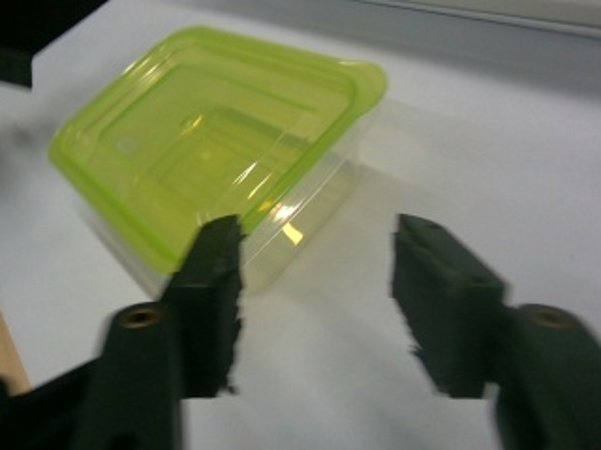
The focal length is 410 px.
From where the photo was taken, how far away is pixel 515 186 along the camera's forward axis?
0.574ft

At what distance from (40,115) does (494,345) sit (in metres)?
0.40

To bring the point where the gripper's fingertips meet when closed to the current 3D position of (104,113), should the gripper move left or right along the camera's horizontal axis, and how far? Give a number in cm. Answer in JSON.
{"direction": "left", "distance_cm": 10.0}

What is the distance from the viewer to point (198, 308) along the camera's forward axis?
2.77 inches

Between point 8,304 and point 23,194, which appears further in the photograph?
point 23,194

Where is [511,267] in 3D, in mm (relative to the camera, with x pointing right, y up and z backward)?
(80, -16, -157)

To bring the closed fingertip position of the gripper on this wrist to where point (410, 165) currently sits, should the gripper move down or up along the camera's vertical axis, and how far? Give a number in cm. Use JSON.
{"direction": "up", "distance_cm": 3.5}

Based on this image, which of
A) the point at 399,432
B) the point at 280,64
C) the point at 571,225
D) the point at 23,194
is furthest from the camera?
the point at 23,194

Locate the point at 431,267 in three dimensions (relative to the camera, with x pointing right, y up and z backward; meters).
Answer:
(0.025, -0.008, -0.079)

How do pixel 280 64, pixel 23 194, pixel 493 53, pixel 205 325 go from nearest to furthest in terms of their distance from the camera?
pixel 205 325, pixel 280 64, pixel 493 53, pixel 23 194

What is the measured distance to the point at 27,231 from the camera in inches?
10.30

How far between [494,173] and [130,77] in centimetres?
17.9

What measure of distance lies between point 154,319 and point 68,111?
0.34 metres

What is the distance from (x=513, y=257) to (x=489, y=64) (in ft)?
0.38

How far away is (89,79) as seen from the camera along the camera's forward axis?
35.4 cm

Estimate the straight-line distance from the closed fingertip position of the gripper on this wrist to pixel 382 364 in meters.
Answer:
0.06

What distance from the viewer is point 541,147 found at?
0.18 m

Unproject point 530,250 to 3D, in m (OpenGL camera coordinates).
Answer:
(0.087, -0.010, -0.158)

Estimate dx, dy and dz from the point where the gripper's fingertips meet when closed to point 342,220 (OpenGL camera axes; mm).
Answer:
(16, 9, -80)

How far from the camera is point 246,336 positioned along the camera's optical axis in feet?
0.57

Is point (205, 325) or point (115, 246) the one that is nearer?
point (205, 325)

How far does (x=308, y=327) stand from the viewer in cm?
16.8

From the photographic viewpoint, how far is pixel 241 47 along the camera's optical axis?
19.9 centimetres

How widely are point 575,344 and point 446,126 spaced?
16.0 centimetres

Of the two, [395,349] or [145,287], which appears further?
[145,287]

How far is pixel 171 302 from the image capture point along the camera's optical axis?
0.232ft

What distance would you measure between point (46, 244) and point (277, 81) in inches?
7.00
